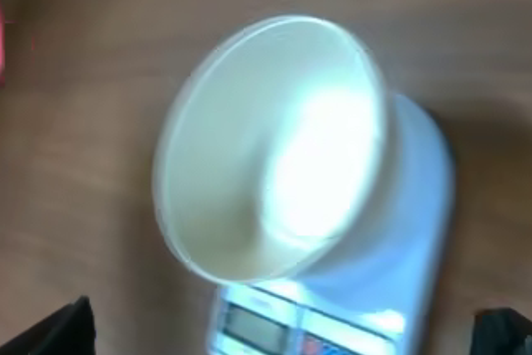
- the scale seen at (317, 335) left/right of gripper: right
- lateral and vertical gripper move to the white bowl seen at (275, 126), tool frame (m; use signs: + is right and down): (-0.01, 0.09)
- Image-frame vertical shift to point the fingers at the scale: down
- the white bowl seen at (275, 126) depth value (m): 0.40
